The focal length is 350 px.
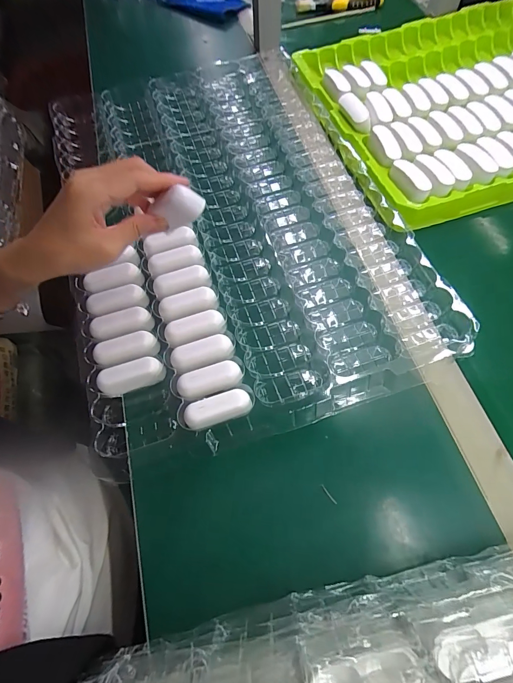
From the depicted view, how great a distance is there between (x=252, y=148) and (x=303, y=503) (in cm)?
48.3

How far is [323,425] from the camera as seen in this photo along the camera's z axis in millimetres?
339

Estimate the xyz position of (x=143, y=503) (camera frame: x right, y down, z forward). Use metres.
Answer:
(-0.102, 0.147, 0.315)

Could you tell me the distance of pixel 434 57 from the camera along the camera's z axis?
56.0cm

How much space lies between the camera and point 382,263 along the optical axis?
0.414m

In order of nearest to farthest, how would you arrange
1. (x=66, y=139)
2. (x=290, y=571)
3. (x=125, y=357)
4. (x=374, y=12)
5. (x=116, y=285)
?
(x=290, y=571) → (x=125, y=357) → (x=116, y=285) → (x=66, y=139) → (x=374, y=12)

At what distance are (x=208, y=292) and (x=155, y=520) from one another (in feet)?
0.750

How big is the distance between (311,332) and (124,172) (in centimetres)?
23.2

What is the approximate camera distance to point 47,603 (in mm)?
290

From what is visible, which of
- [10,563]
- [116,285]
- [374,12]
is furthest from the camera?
[374,12]

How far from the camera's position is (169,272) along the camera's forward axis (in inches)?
15.53

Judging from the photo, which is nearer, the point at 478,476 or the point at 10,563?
the point at 10,563

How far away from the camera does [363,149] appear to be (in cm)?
47.9

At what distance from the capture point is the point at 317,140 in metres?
0.522

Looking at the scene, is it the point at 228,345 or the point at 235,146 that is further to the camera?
the point at 235,146

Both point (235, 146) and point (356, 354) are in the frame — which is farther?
point (235, 146)

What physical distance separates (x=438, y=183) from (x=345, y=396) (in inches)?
11.71

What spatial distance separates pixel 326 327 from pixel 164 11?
0.827m

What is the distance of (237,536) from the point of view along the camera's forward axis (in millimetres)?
315

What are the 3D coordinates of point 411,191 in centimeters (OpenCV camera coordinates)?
(19.4, -18.9, 43.7)

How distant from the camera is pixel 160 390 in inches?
14.15

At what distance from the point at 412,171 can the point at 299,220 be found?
0.502ft

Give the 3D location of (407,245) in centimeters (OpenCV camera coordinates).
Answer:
(17.3, -11.0, 40.0)
